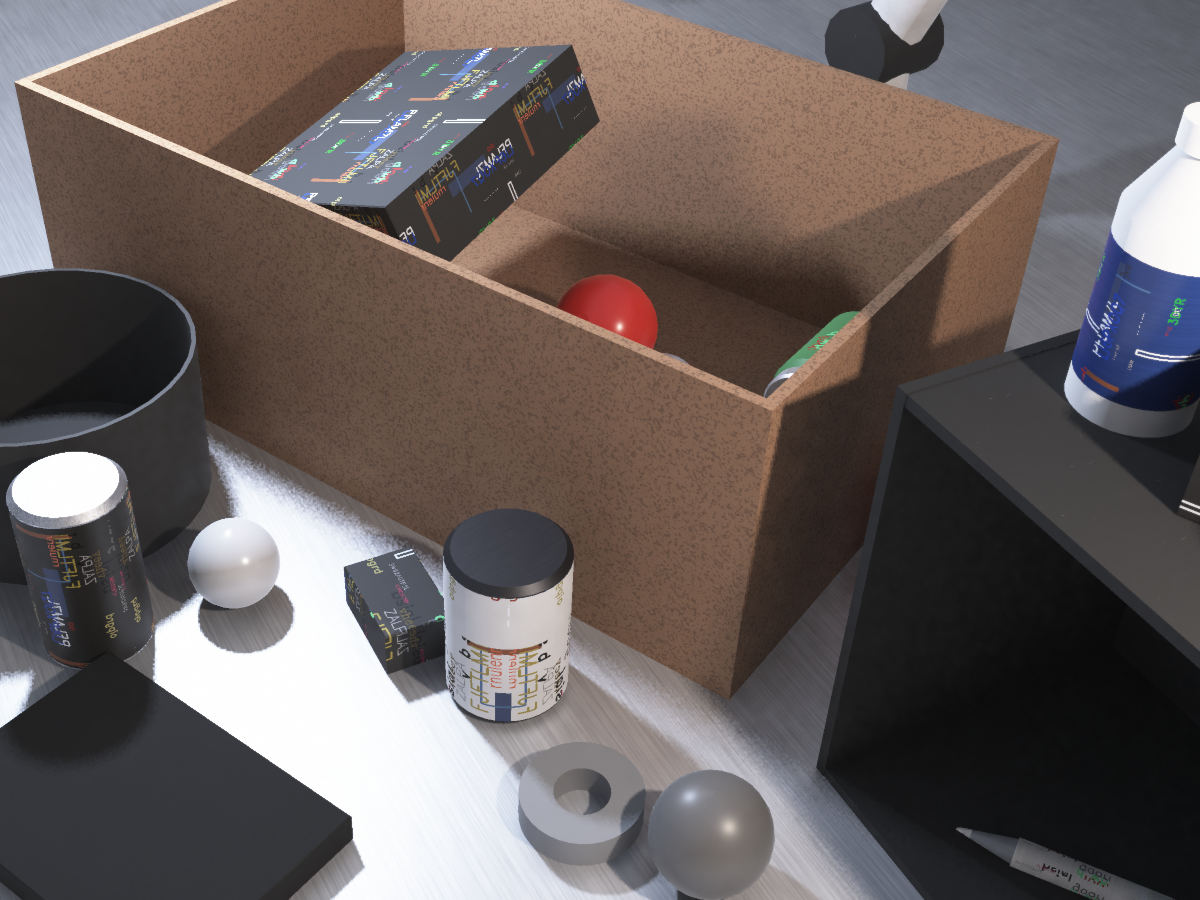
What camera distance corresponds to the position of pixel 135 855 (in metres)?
0.771

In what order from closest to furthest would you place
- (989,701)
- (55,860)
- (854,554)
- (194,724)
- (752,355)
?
(55,860) < (194,724) < (989,701) < (854,554) < (752,355)

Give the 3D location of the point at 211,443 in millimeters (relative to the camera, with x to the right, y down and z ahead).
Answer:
(-280, -5, 1072)

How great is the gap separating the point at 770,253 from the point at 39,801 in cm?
69.9

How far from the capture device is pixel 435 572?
978 millimetres

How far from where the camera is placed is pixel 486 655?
0.841m

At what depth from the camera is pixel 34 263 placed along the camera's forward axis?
1.248 m

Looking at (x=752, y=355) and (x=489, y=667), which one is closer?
(x=489, y=667)

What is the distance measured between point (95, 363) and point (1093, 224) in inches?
35.19

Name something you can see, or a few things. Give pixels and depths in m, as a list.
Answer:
- box [397, 608]: 0.904 m

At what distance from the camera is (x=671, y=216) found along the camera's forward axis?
125.5 cm

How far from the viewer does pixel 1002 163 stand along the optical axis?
3.458 ft

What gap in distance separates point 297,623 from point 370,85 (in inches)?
16.55

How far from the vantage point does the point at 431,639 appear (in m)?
0.905

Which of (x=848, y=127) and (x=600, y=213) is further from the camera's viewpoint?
(x=600, y=213)

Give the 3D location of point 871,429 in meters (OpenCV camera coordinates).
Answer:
(0.169, -0.013, 0.927)

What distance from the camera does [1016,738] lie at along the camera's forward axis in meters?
0.880

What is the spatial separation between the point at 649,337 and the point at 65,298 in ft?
1.349
